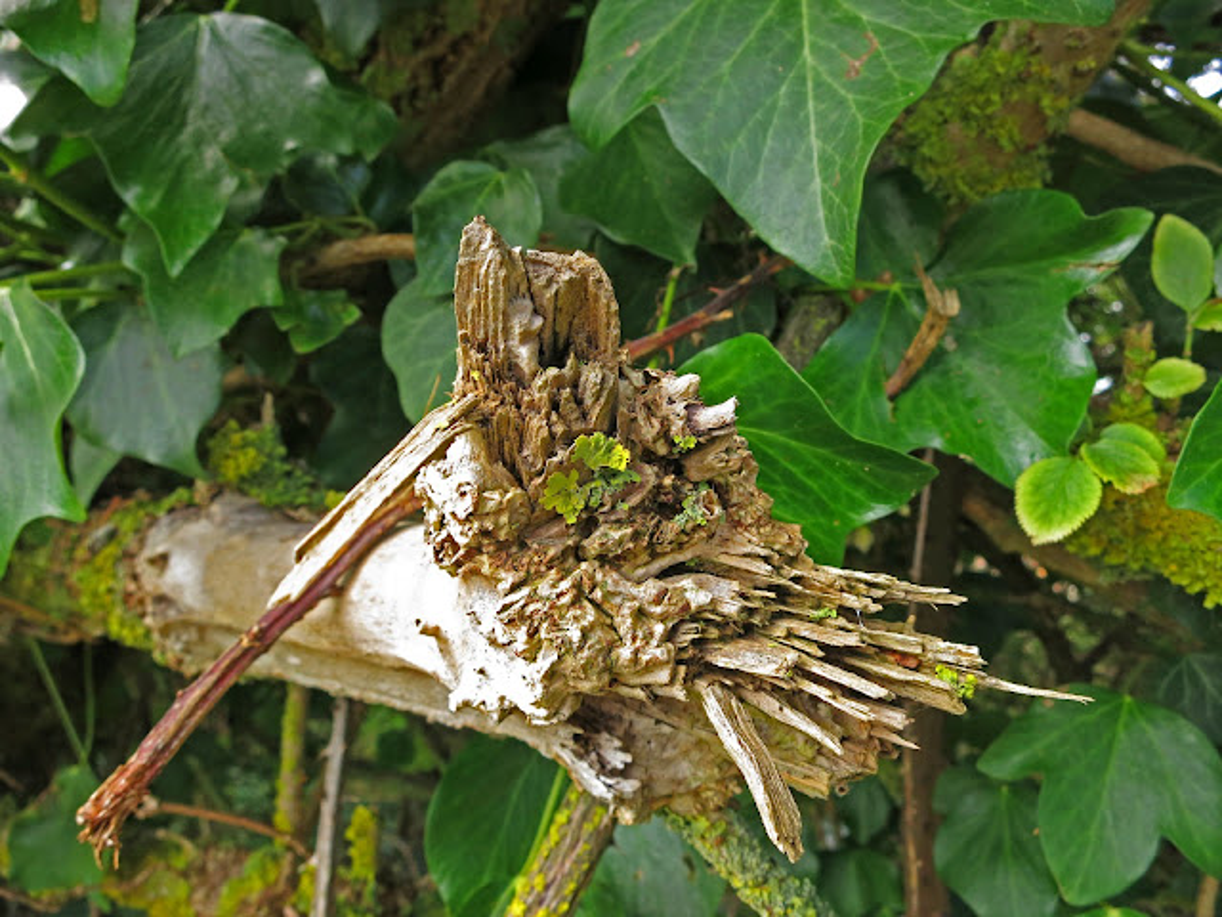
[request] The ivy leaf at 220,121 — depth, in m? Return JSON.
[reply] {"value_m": 0.327}
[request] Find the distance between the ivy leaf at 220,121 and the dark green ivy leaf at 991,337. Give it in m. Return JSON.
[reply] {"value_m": 0.194}
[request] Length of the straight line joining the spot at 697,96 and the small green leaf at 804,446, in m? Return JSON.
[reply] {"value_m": 0.078}
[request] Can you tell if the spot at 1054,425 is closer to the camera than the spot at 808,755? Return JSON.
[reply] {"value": false}
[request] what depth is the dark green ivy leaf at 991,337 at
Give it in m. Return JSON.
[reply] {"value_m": 0.298}
